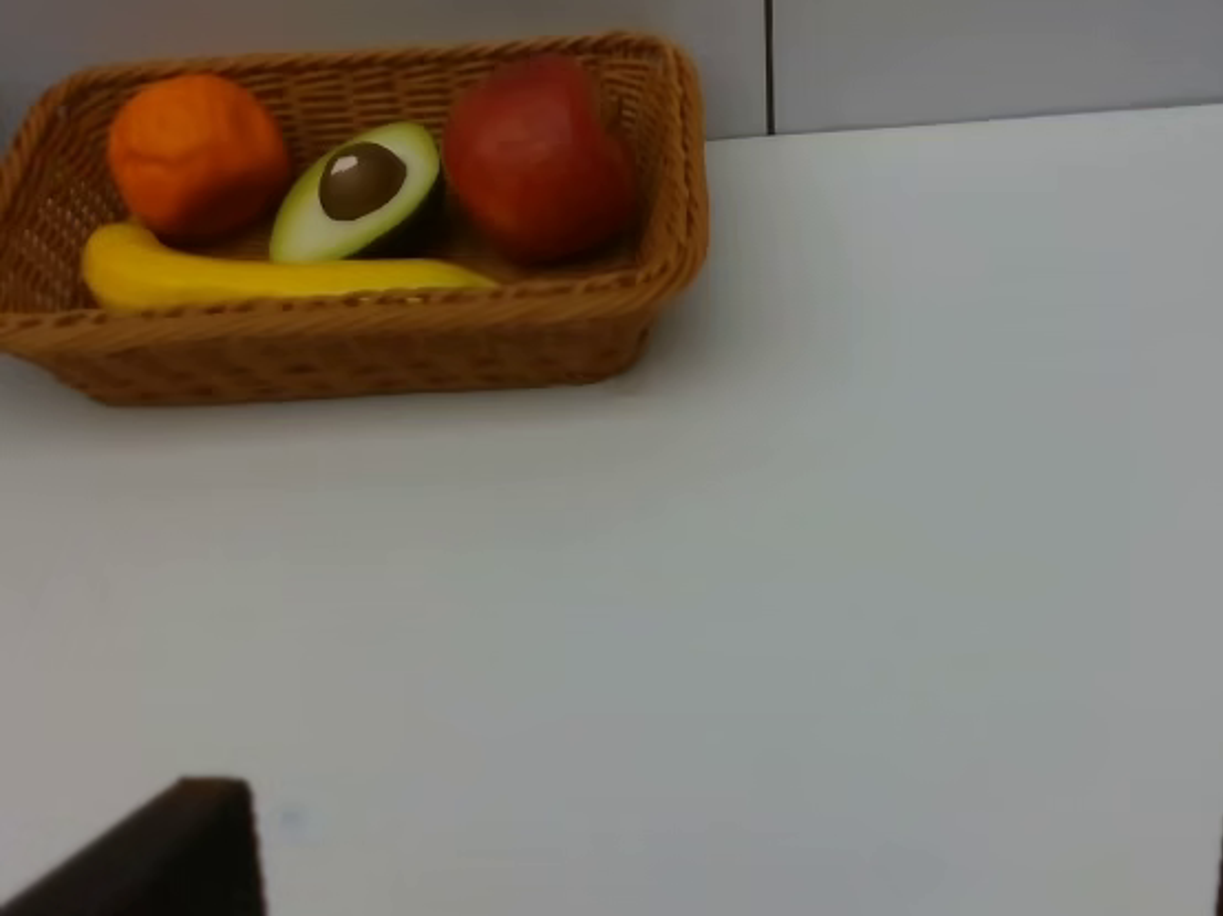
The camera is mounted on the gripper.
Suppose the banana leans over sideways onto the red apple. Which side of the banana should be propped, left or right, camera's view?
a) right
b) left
a

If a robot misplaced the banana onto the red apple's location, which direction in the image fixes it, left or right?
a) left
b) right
a

